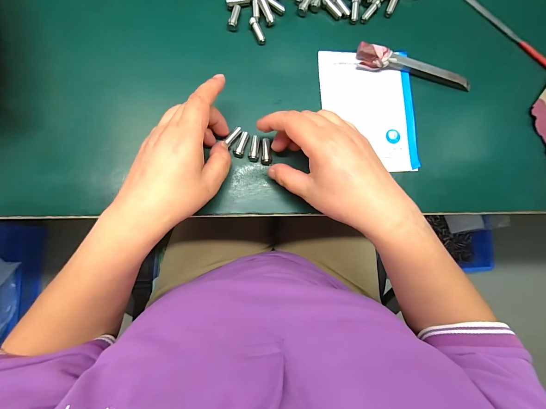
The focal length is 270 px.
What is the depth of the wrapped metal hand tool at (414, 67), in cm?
31.6
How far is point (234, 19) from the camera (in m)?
0.300
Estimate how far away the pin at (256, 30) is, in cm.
30.5
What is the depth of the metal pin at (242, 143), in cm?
28.8
